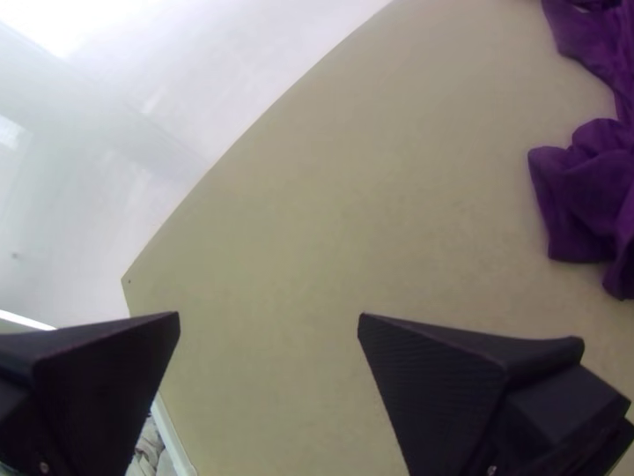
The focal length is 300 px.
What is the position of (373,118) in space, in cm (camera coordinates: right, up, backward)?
(7.2, 14.3, -34.4)

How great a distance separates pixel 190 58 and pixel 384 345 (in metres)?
0.525

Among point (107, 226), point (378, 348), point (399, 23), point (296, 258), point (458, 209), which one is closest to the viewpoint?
point (378, 348)

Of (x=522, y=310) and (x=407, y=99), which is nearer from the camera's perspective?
(x=522, y=310)

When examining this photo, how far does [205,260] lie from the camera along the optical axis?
38.2 cm

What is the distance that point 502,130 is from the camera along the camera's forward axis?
270mm

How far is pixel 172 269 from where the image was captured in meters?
0.406

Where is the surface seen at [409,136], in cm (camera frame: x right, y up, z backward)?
(10.5, 11.2, -31.6)

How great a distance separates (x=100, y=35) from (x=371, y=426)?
60.3cm

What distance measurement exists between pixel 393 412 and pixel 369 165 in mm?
279

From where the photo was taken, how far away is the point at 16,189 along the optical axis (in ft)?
1.070

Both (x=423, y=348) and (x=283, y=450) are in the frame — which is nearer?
(x=423, y=348)

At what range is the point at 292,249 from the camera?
331 millimetres

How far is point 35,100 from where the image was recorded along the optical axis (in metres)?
0.282

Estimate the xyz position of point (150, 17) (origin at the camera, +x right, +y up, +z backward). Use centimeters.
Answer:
(-23.8, 34.8, -32.3)

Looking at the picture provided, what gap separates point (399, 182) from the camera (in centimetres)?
30.4

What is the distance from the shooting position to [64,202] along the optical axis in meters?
0.416

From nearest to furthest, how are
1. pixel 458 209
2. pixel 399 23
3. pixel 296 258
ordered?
pixel 458 209, pixel 296 258, pixel 399 23

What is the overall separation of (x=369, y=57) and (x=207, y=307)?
412 mm

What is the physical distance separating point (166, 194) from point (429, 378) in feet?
1.992

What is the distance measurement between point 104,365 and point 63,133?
50.9 cm

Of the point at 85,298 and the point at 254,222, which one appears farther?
the point at 85,298

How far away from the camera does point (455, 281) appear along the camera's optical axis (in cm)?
24.9
